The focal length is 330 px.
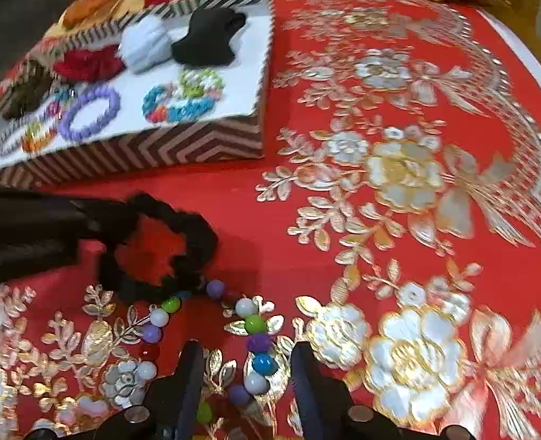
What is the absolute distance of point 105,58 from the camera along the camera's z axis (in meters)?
0.294

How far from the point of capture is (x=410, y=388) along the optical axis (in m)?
0.123

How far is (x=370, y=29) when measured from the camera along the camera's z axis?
0.282 m

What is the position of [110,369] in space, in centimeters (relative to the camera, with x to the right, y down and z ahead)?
(-8.3, 7.6, 14.3)

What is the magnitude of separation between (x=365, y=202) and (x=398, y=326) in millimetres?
69

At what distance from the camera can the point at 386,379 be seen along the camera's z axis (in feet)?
0.416

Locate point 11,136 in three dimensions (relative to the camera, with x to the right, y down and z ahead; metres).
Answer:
(-0.292, -0.111, 0.285)

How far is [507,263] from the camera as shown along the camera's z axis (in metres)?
0.146

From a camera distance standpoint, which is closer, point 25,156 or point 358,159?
point 358,159

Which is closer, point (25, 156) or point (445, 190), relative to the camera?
point (445, 190)

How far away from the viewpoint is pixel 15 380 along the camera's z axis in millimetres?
143

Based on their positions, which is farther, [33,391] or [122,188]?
[122,188]

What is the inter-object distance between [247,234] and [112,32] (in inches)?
13.14

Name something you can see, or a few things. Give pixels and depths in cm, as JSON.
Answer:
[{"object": "scrunchie", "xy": [196, 236], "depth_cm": 16.1}, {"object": "striped tray", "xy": [152, 151], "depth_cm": 19.2}]

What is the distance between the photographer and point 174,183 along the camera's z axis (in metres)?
0.202

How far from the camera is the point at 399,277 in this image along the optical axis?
0.151 meters

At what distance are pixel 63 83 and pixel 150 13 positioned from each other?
126 millimetres

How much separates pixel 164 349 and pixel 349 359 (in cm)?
8.9
